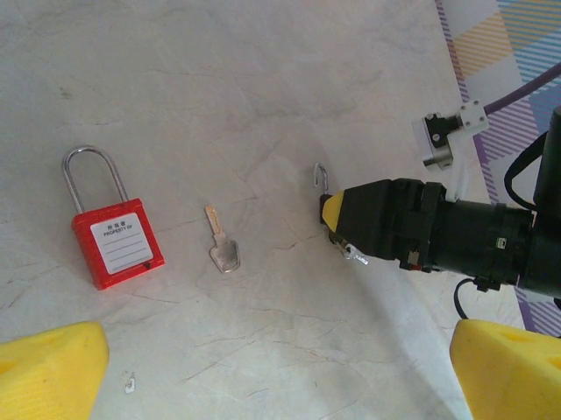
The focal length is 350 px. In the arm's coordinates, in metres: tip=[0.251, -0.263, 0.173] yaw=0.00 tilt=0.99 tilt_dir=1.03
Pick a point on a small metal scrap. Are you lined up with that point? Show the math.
Small metal scrap: at (130, 382)
Where the gripper would land if lowered straight down: (121, 337)
Offset right in the image ≈ 0.008 m
Offset up in the image ≈ -0.026 m
Image right, in the arm's axes = (cos(yaw), sin(yaw)) = (cos(0.00), sin(0.00)) = (1.000, 0.000)
Image up, in the arm's axes = (-sin(yaw), cos(yaw)) = (0.000, 1.000)
Move = offset right · image right + offset up · image up = 0.008 · (1.000, 0.000) + (-0.026) · (0.000, 1.000) = (0.008, -0.026) m
Target = tip + move = (0.251, -0.263) + (0.008, -0.026) = (0.259, -0.289) m
Length of the move = √(0.008² + (-0.026)²) = 0.027 m
Lined up (within 0.02 m)? 0.027 ≥ 0.02, so no
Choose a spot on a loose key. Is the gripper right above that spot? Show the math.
Loose key: at (223, 248)
Where the gripper would land if lowered straight down: (121, 337)
Offset right in the image ≈ 0.064 m
Offset up in the image ≈ 0.063 m
Image right, in the arm's axes = (cos(yaw), sin(yaw)) = (cos(0.00), sin(0.00)) = (1.000, 0.000)
Image up, in the arm's axes = (-sin(yaw), cos(yaw)) = (0.000, 1.000)
Move = offset right · image right + offset up · image up = 0.064 · (1.000, 0.000) + 0.063 · (0.000, 1.000) = (0.064, 0.063) m
Target = tip + move = (0.251, -0.263) + (0.064, 0.063) = (0.315, -0.200) m
Length of the move = √(0.064² + 0.063²) = 0.090 m
Lined up (within 0.02 m)? 0.090 ≥ 0.02, so no
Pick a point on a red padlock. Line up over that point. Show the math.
Red padlock: at (113, 241)
Where the gripper would land if lowered straight down: (121, 337)
Offset right in the image ≈ -0.018 m
Offset up in the image ≈ 0.052 m
Image right, in the arm's axes = (cos(yaw), sin(yaw)) = (cos(0.00), sin(0.00)) = (1.000, 0.000)
Image up, in the arm's axes = (-sin(yaw), cos(yaw)) = (0.000, 1.000)
Move = offset right · image right + offset up · image up = -0.018 · (1.000, 0.000) + 0.052 · (0.000, 1.000) = (-0.018, 0.052) m
Target = tip + move = (0.251, -0.263) + (-0.018, 0.052) = (0.233, -0.211) m
Length of the move = √((-0.018)² + 0.052²) = 0.055 m
Lined up before the move (within 0.02 m)? 0.055 ≥ 0.02, so no
